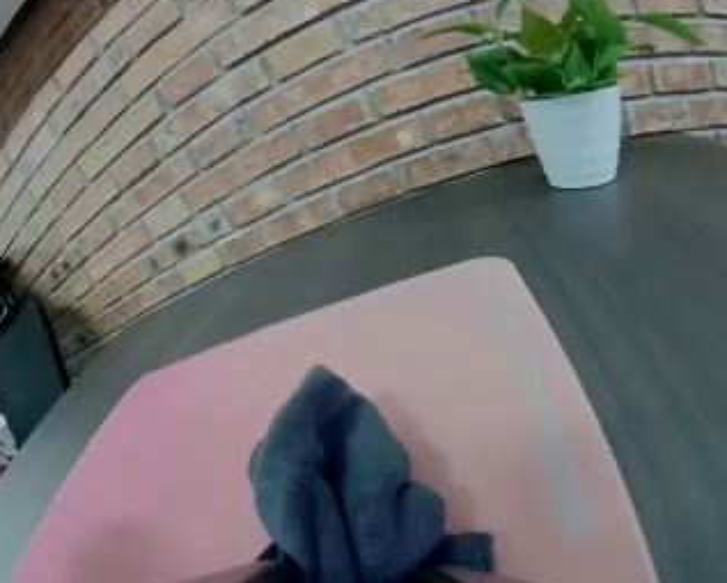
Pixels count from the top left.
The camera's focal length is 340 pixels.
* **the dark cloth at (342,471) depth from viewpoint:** 0.102 m
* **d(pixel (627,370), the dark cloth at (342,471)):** 0.138 m
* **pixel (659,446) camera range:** 0.100 m
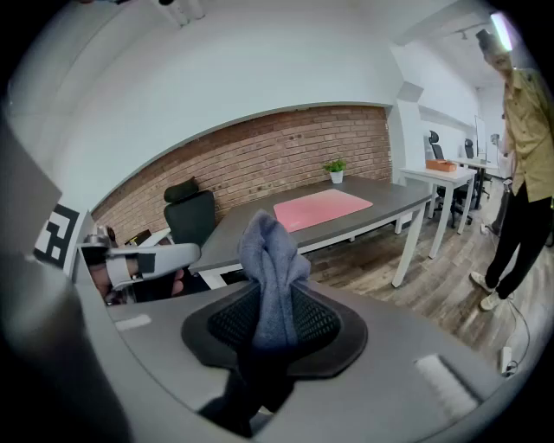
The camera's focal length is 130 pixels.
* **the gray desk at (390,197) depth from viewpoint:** 0.536 m
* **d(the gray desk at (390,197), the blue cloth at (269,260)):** 0.733 m
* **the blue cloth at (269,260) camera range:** 0.111 m
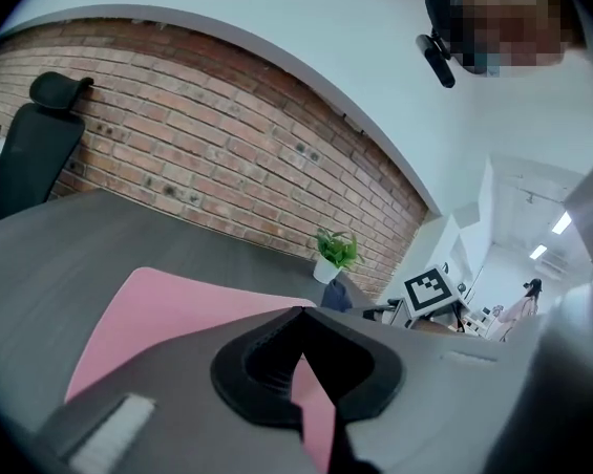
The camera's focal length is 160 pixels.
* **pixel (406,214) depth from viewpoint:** 0.956 m
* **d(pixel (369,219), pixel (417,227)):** 0.573 m
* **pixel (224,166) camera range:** 0.515 m
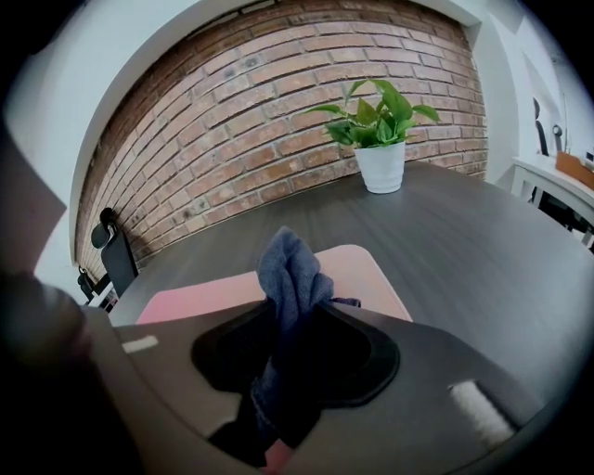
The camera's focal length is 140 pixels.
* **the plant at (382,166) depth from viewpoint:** 0.224 m
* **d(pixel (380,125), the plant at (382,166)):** 0.081 m
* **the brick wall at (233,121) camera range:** 0.333 m
